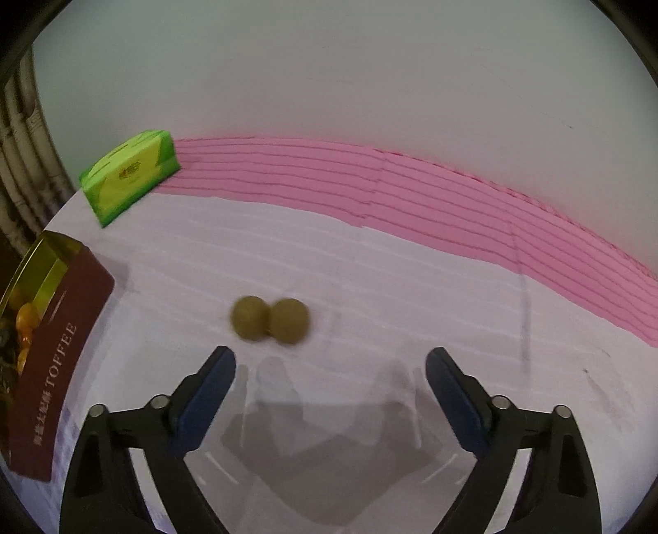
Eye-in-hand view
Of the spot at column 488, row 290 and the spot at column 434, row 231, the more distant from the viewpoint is the spot at column 434, row 231.
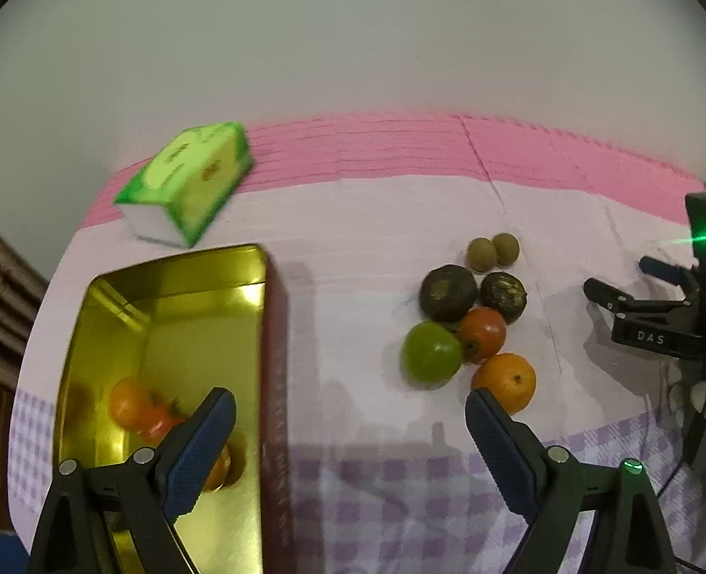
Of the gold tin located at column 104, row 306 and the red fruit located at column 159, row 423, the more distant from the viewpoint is the gold tin.
